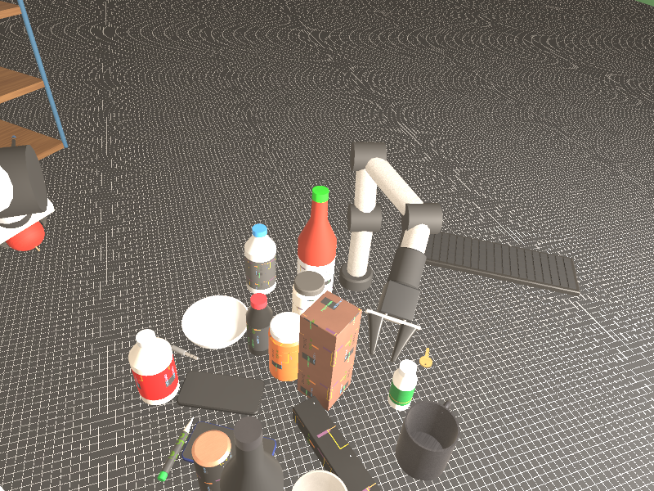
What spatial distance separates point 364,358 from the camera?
95.7 cm

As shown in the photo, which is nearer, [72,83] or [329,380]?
[329,380]

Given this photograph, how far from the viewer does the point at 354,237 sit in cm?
102.5

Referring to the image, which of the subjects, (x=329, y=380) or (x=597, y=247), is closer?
(x=329, y=380)

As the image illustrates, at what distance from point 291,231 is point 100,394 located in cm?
59.0

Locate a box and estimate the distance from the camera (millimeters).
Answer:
[327,348], 762 millimeters

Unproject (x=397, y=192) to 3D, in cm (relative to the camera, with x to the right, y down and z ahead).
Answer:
(13.3, -10.0, 90.9)

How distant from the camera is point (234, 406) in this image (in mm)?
850

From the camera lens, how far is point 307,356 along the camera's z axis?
0.810 m

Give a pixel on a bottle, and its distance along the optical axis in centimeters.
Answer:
(260, 261), 101.2 centimeters

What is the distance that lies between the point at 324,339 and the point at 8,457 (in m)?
0.536

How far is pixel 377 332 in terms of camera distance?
83.8 centimetres

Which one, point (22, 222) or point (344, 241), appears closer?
point (22, 222)

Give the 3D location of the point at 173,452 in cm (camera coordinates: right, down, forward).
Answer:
(-24.7, 33.3, 77.5)

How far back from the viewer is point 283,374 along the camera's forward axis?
88.5 centimetres

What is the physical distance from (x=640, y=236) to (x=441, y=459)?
3.231ft

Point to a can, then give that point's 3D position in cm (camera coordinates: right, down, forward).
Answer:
(211, 458), at (-15.6, 28.7, 64.9)

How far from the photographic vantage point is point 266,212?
1.314m

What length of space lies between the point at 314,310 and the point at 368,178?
12.52 inches

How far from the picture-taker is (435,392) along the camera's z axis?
908 millimetres
